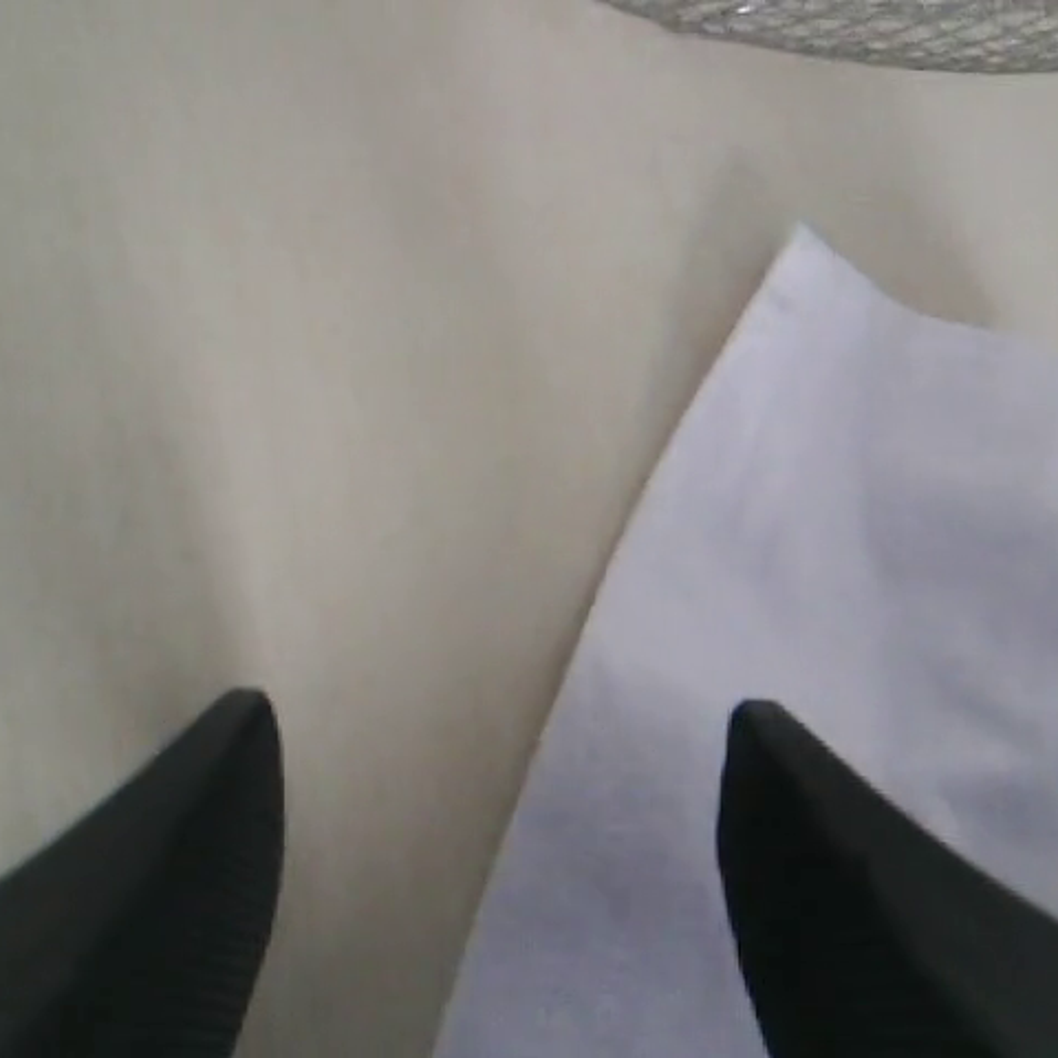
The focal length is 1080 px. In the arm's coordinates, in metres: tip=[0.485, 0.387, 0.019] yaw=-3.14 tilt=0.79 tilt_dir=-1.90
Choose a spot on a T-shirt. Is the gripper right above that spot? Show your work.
T-shirt: at (913, 664)
Spot straight below the gripper: (460, 789)
Error right in the image ≈ 0.070 m
Error up in the image ≈ 0.022 m
Image right, in the arm's axes = (cos(yaw), sin(yaw)) = (cos(-3.14), sin(-3.14)) = (-1.000, -0.002)
Image up, in the arm's axes = (-sin(yaw), cos(yaw)) = (0.002, -1.000)
Move = error right × image right + error up × image up = 0.070 × (-1.000, -0.002) + 0.022 × (0.002, -1.000) = (-0.070, -0.022) m
Goal = tip + move = (0.485, 0.387) + (-0.070, -0.022) = (0.415, 0.365) m
Distance to move = √((-0.070)² + (-0.022)²) = 0.073 m
Lined up (within 0.02 m)? 0.073 ≥ 0.02, so no
